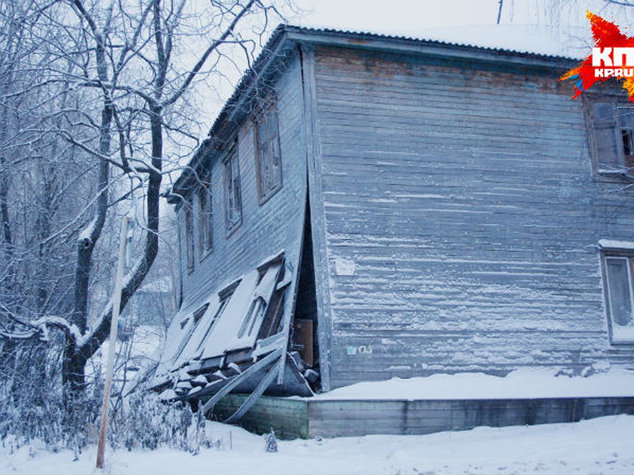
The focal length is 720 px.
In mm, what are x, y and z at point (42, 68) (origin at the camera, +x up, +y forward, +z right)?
(3022, 12906, -4898)

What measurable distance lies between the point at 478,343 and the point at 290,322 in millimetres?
3302

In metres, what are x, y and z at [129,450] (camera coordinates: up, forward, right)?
(-2.71, 9.19, -2.39)

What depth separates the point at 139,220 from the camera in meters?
14.3

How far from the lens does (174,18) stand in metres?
13.9

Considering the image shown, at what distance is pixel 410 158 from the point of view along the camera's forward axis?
12898 millimetres

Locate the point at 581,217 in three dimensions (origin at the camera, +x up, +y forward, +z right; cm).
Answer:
(37, 1366, 501)

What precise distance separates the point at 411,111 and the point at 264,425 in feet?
20.2

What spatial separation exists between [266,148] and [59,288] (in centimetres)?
775

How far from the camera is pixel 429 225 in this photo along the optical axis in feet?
41.5

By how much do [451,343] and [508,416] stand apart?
4.93 feet

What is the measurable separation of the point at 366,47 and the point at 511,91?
3.09 m

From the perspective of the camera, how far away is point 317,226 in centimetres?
1202

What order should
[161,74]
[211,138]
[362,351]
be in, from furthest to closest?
[211,138], [161,74], [362,351]

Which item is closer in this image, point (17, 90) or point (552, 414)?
point (552, 414)

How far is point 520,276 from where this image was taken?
510 inches

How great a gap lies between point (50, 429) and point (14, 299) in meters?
6.32

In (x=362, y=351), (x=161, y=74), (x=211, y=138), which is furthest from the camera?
(x=211, y=138)

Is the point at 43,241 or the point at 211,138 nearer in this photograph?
the point at 43,241

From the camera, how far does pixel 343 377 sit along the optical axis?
11453mm

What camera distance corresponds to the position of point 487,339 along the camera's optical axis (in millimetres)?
12438

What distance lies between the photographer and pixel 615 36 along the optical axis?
1427 centimetres
